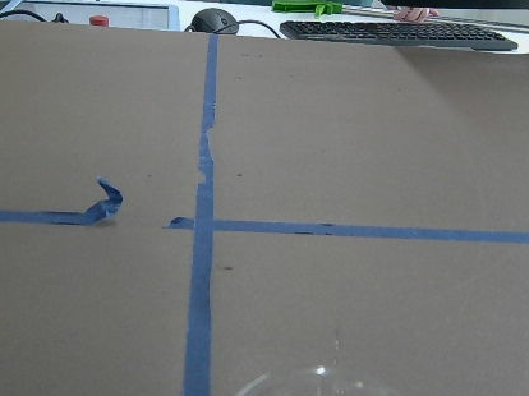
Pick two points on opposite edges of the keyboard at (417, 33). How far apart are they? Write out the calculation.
True size ≈ 44.7 cm
Edge pixels: (280, 27), (505, 37)
Size in the image = √((505 − 280)² + (37 − 27)²) = 225 px
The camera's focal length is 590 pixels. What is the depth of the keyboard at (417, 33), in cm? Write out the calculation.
Depth = focal length × true size / size in the image = 590 × 44.7 / 225 = 117.2 cm
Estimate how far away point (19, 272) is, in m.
0.264
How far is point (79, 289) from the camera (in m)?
0.256
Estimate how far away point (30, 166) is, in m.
0.354
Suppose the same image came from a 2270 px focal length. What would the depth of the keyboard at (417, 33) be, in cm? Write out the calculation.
Depth = focal length × true size / size in the image = 2270 × 44.7 / 225 = 451.0 cm
